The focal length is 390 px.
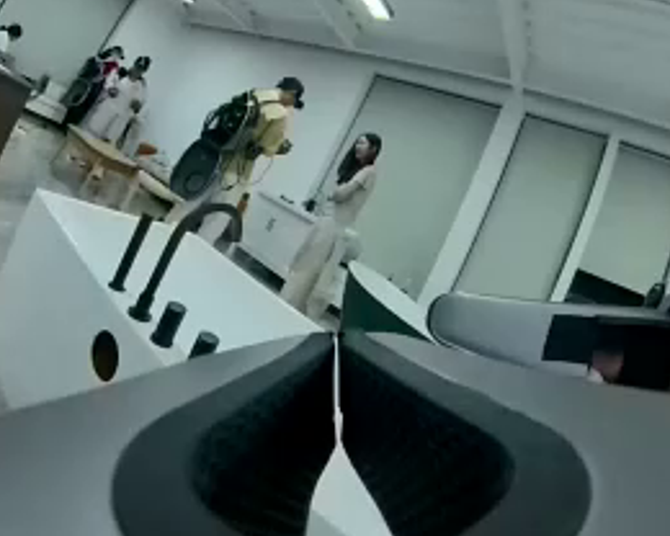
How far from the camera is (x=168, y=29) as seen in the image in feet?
16.68

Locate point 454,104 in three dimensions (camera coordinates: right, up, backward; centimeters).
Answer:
(126.5, 164.1, -367.1)

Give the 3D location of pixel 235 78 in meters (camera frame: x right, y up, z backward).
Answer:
(-1.406, 2.558, -4.830)

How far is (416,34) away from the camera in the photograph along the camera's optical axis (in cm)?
347.3

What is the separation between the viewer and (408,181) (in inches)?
152.85

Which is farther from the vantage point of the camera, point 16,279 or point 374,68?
point 374,68

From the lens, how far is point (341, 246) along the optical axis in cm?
389.2

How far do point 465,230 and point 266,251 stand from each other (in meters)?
1.91

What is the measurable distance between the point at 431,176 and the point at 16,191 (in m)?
3.60

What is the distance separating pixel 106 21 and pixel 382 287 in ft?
16.43

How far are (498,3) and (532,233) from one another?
6.565 ft

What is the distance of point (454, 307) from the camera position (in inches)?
6.98

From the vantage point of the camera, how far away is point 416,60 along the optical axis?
3630 millimetres

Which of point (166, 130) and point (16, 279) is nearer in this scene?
point (16, 279)

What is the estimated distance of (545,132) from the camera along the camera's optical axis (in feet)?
10.61

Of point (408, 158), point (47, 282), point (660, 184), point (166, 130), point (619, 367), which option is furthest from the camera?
point (166, 130)

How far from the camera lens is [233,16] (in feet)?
14.28

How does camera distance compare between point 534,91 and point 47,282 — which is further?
point 534,91

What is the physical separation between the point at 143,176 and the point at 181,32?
15.964ft

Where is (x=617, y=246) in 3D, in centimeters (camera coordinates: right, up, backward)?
(240.9, 5.6, -298.2)

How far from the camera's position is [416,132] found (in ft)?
12.65

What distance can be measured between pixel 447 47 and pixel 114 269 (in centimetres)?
375.1

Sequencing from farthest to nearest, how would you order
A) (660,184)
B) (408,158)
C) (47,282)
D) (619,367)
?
1. (408,158)
2. (660,184)
3. (47,282)
4. (619,367)
